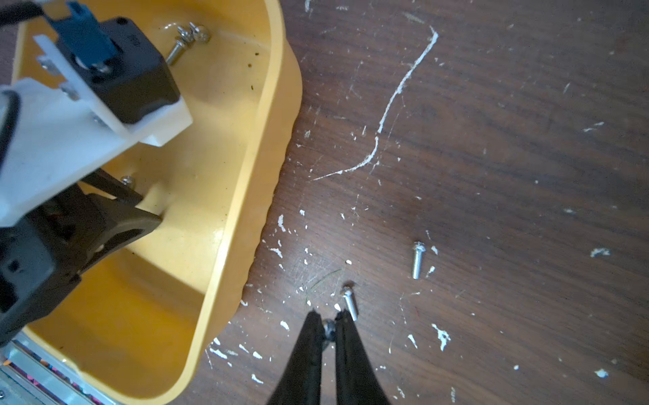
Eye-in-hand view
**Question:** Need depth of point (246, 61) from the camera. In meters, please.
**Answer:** about 0.171 meters

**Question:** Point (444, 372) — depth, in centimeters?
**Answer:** about 16.2 centimeters

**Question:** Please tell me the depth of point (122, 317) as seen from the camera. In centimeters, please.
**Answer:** about 17.7 centimeters

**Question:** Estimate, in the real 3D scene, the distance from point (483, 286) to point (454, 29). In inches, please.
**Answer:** about 6.2 inches

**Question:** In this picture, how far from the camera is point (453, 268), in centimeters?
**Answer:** about 15.5 centimeters

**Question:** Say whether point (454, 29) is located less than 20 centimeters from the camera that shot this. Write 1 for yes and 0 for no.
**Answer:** 1

